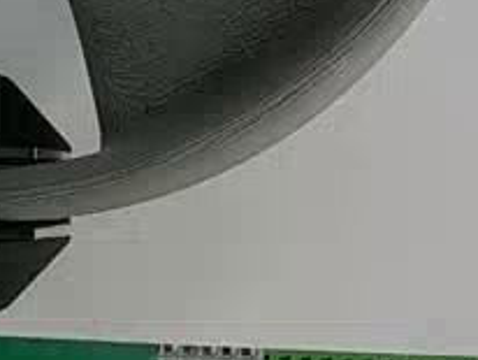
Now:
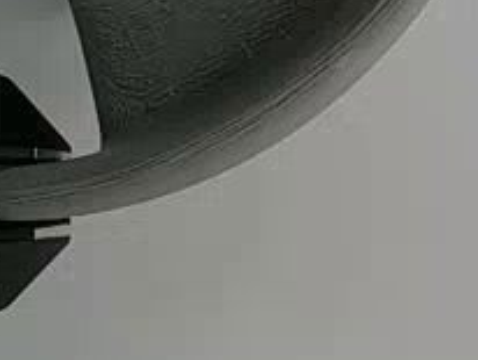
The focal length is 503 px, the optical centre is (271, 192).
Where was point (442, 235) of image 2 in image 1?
[406, 165]
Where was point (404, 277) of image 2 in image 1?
[371, 200]
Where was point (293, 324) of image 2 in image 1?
[270, 236]
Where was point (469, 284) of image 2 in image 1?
[428, 209]
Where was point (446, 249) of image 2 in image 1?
[410, 177]
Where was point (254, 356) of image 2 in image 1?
[234, 262]
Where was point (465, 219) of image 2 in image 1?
[428, 151]
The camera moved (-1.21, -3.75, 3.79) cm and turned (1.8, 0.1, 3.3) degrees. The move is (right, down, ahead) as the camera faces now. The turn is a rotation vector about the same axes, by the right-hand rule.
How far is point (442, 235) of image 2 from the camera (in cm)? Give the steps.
Match in image 1: (406, 165)
Lens distortion: small
Without the rotation = (406, 165) rotated by (-1.8, -0.1, -3.3) degrees = (404, 173)
Disparity in y = 173 - 235 = -62 px
Pixels from centre = 173 - 192 = -19 px
Depth = (focal length * move down - pixels from centre * move ahead) / disparity = (503 * (-3.75) - (-19) * 3.79) / (-62) = (-1886.25 - (-72.01)) / (-62) = -1814.24 / (-62) = 29.3 cm
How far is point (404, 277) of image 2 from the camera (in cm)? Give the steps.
Match in image 1: (371, 200)
Lens distortion: small
Without the rotation = (371, 200) rotated by (-1.8, -0.1, -3.3) degrees = (371, 210)
Disparity in y = 210 - 277 = -67 px
Pixels from centre = 210 - 192 = 18 px
Depth = (focal length * move down - pixels from centre * move ahead) / disparity = (503 * (-3.75) - 18 * 3.79) / (-67) = (-1886.25 - 68.22) / (-67) = -1954.47 / (-67) = 29.2 cm
